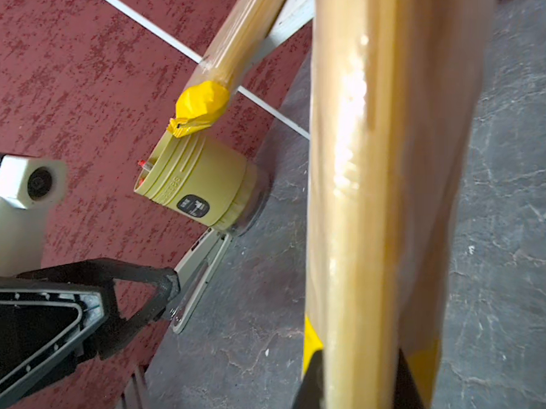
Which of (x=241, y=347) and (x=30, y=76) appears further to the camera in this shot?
(x=30, y=76)

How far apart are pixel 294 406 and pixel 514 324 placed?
188 mm

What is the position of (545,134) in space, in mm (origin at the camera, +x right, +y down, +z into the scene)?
(179, -42, 239)

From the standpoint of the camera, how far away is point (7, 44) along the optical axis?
67.8 centimetres

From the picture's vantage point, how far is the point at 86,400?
0.763 metres

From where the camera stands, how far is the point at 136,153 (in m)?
0.755

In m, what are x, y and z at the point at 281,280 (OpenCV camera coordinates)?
(0.014, 0.075, 0.474)

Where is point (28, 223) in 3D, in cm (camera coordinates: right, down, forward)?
(-16.1, 0.8, 32.1)

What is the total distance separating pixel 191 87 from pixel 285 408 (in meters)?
0.255

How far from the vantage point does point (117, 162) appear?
0.747 meters

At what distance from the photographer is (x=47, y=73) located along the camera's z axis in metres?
0.699

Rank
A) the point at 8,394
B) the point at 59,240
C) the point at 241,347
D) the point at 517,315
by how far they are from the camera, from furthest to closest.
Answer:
the point at 59,240 → the point at 241,347 → the point at 8,394 → the point at 517,315

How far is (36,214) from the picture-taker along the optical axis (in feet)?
1.060

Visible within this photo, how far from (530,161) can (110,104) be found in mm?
669

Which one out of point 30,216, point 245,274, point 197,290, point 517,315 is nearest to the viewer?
point 517,315

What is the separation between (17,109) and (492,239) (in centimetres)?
70.0

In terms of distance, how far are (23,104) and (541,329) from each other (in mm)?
739

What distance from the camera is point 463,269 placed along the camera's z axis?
26.0 centimetres

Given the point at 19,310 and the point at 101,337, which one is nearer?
the point at 19,310

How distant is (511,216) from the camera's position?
0.241m

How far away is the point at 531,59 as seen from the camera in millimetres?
273

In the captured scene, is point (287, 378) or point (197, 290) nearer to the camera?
point (287, 378)

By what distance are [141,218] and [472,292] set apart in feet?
2.038
